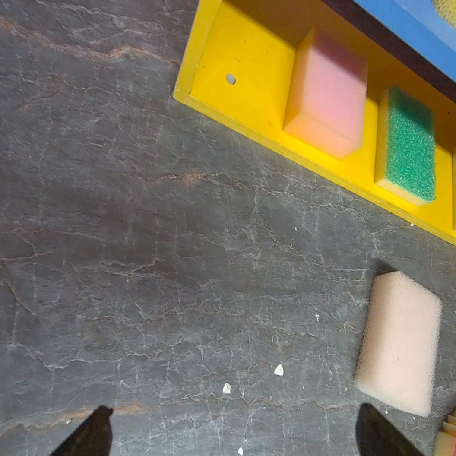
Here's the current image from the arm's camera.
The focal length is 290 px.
**If the camera had to dodge the pale sponge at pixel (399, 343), which way should it dodge, left or right?**
left

**After a horizontal flip of this photo, the pale sponge would be on which side of the gripper: right or left?**
left

